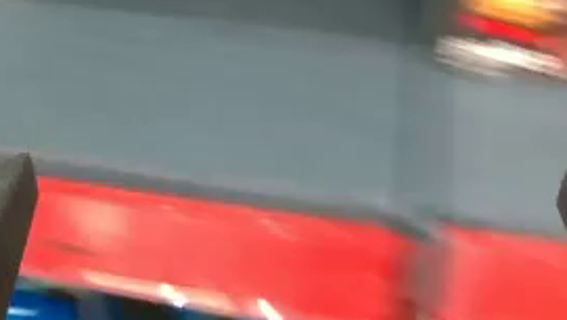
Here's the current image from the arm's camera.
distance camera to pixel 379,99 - 31.0 cm
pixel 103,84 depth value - 30.8 cm
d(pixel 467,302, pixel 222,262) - 9.3 cm
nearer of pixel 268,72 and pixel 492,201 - Pixel 492,201
